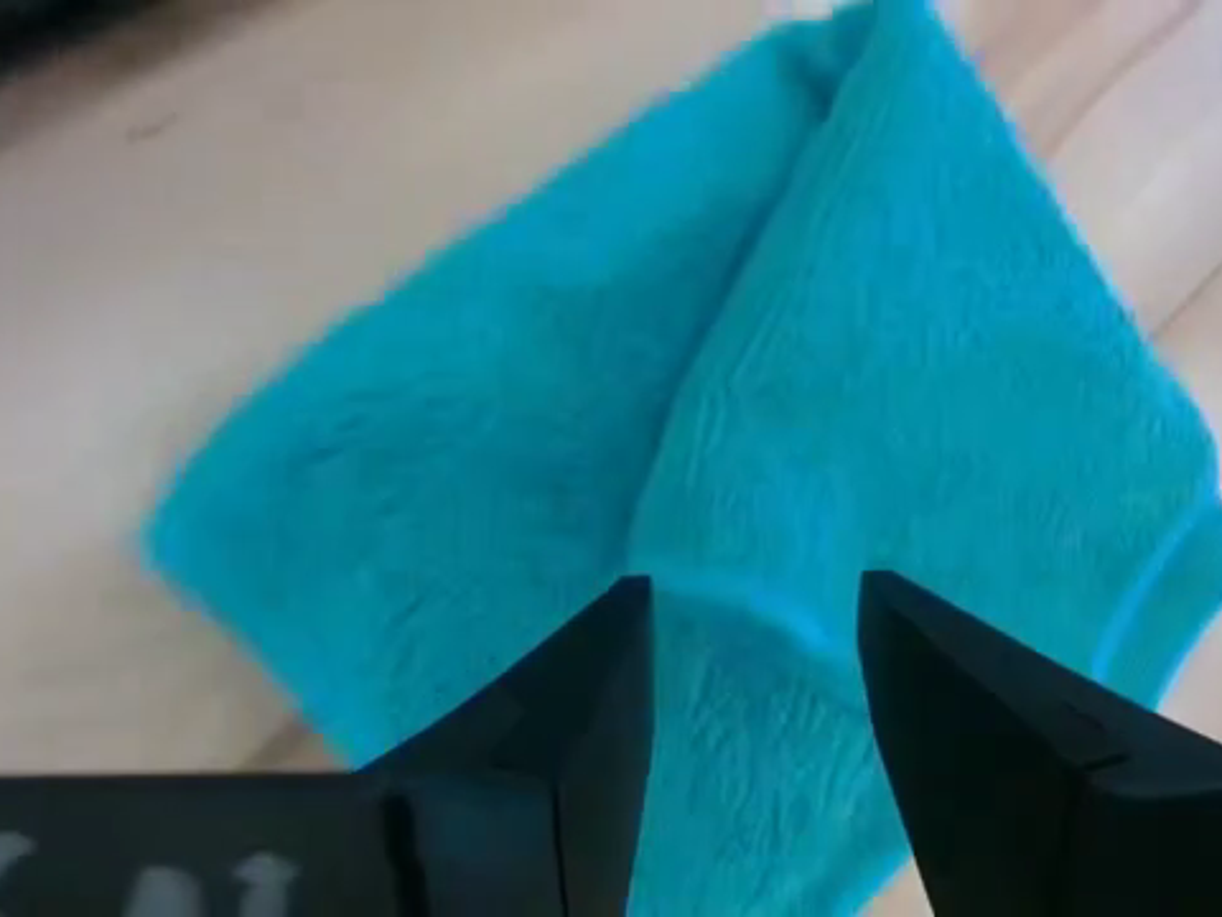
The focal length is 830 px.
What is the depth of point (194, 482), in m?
0.121
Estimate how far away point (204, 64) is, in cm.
12.4
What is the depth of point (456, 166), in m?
0.140
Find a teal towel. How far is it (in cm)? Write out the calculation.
Position in the image: (767, 370)
Edges: (496, 220), (883, 776)
Span in pixels = √((883 - 496)² + (776 - 220)²) = 677 px
Real span ≈ 13.0 cm
Distance = focal length · real span / span in pixels = 830 · 13.0 / 677 = 15.9 cm
